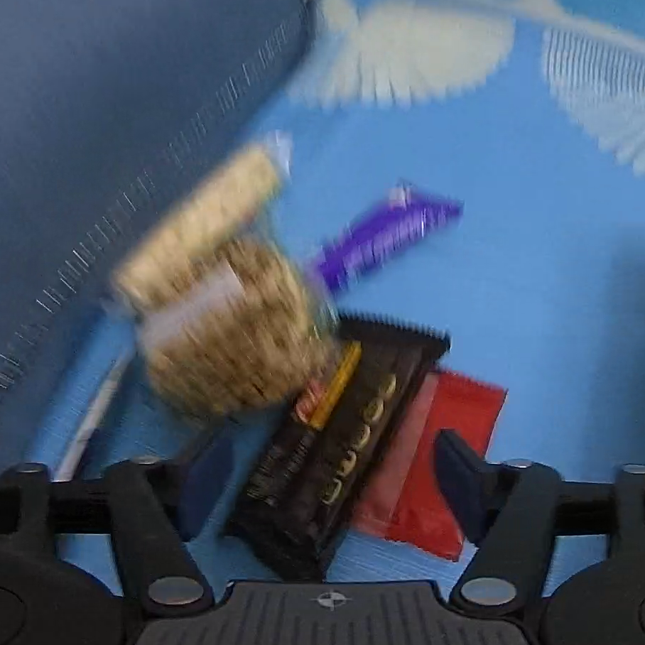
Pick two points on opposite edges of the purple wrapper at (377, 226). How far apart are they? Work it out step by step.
Actual size ≈ 2.6 cm
Endpoints: (368, 211), (395, 254)
Apparent size = √((395 - 368)² + (254 - 211)²) = 51 px
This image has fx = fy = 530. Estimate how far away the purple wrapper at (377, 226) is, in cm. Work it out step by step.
Distance = focal length · actual size / apparent size = 530 · 2.6 / 51 = 27.0 cm
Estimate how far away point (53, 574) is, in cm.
5.5
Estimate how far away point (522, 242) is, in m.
0.28
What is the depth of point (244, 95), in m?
0.34
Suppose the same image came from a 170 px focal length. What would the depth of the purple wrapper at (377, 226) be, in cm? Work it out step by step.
Distance = focal length · actual size / apparent size = 170 · 2.6 / 51 = 8.7 cm
